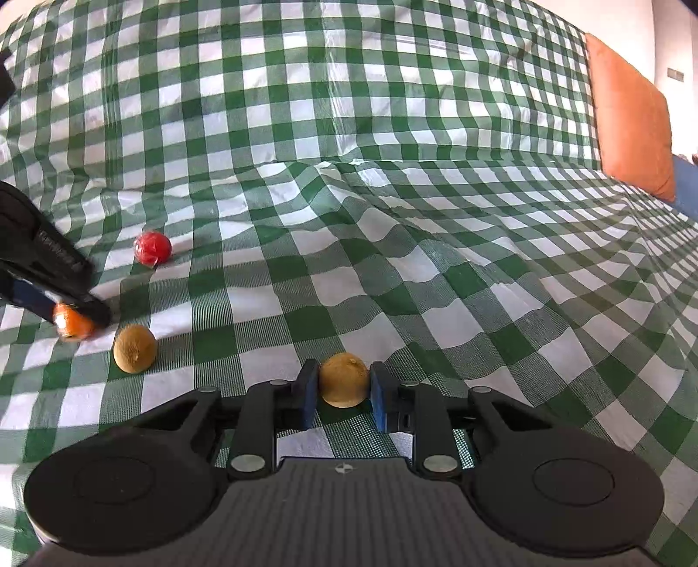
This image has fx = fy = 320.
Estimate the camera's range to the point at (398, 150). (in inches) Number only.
17.1

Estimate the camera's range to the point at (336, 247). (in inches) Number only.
9.9

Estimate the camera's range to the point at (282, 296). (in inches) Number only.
8.3

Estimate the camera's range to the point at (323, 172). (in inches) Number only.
13.4

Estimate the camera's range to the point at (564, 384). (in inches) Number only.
5.9

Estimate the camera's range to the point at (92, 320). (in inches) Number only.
6.6

